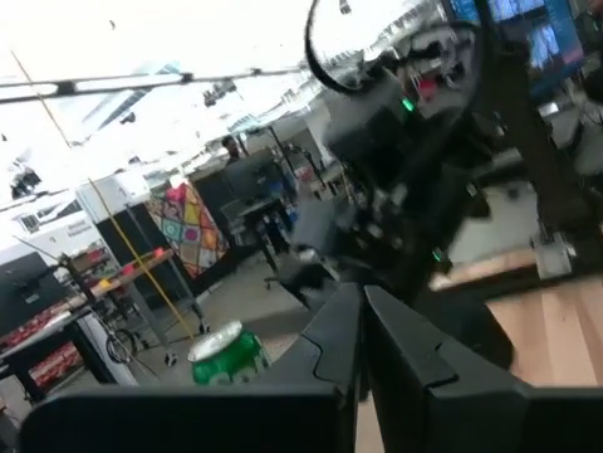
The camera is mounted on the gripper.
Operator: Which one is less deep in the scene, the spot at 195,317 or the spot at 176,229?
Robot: the spot at 195,317
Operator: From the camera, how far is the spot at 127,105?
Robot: approximately 4.98 metres
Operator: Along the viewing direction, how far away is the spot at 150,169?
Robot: approximately 5.33 metres
